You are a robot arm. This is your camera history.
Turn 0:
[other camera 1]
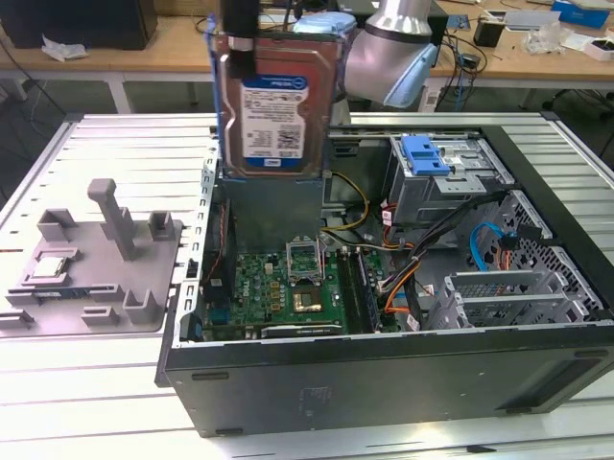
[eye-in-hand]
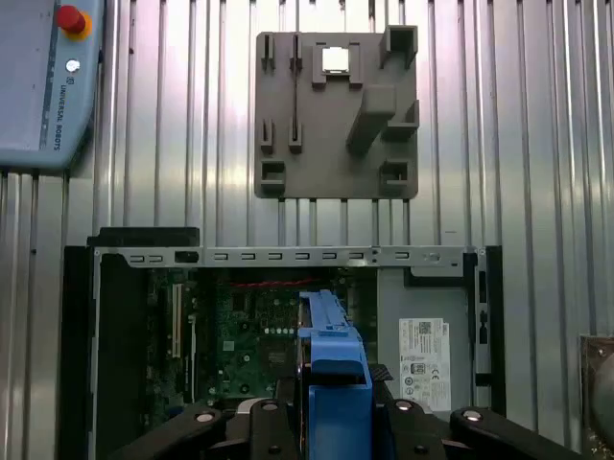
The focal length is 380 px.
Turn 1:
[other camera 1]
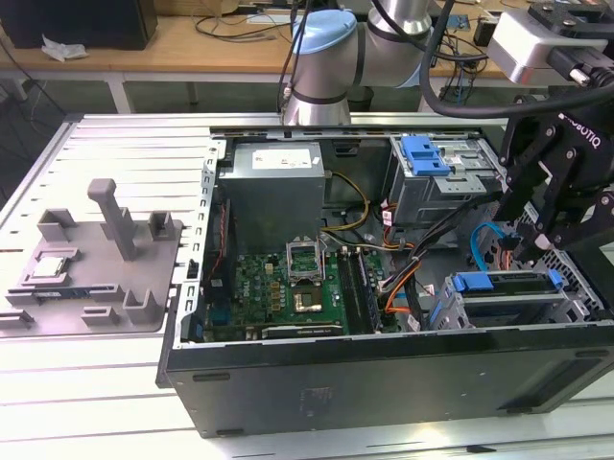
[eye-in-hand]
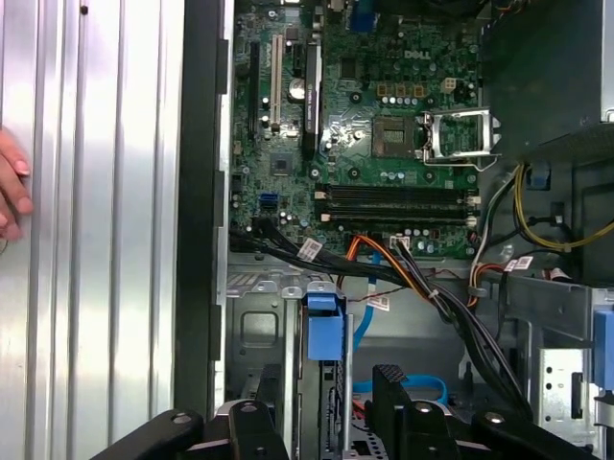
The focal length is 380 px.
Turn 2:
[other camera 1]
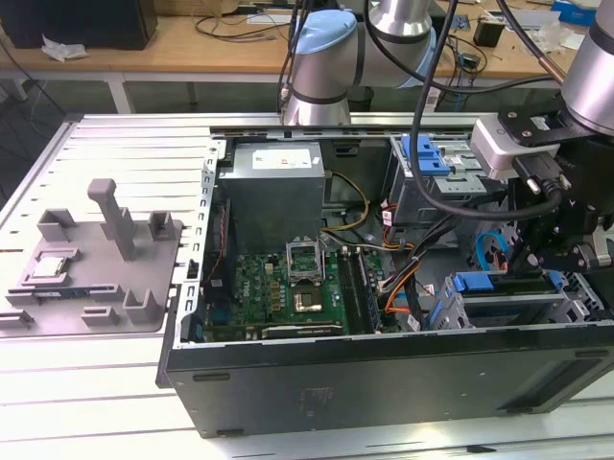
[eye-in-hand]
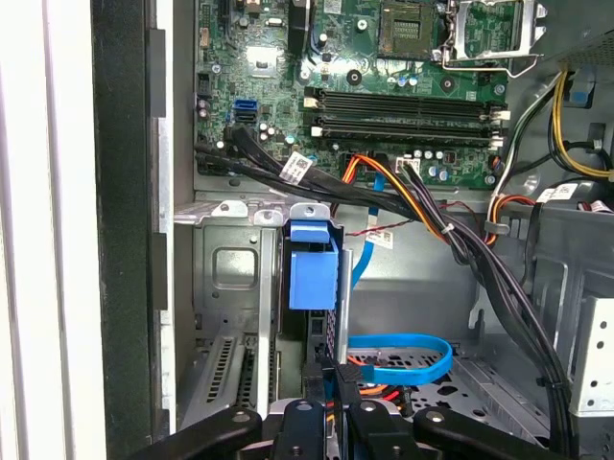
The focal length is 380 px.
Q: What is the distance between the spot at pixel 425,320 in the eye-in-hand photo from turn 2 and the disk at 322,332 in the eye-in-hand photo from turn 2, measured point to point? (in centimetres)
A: 20 centimetres
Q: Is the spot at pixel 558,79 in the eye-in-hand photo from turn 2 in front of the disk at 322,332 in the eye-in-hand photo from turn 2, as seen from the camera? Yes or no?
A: no
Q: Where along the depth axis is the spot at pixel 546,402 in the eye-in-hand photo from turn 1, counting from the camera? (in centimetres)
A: 23 centimetres
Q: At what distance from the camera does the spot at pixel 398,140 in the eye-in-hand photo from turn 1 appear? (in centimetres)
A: 38 centimetres
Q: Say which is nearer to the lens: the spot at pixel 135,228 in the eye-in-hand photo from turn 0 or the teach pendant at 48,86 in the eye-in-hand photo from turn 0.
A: the spot at pixel 135,228 in the eye-in-hand photo from turn 0
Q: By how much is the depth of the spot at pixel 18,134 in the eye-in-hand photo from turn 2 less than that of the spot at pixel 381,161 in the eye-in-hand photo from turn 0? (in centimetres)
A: 35 centimetres
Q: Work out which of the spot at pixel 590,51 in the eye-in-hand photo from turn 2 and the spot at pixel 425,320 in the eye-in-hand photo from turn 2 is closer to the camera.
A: the spot at pixel 590,51 in the eye-in-hand photo from turn 2
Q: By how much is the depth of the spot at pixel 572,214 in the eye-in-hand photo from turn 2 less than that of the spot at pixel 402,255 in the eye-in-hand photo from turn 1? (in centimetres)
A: 11 centimetres
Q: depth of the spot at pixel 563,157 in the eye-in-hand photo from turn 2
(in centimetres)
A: 29 centimetres
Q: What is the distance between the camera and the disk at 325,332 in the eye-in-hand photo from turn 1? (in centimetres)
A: 23 centimetres
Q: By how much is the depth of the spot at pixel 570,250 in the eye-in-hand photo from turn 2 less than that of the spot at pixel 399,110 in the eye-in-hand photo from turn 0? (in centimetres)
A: 25 centimetres
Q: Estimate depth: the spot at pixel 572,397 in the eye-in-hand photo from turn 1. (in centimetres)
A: 23 centimetres
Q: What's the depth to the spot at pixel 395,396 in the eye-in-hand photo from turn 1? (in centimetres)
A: 12 centimetres
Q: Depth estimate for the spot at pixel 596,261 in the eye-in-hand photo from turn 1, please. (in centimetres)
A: 36 centimetres
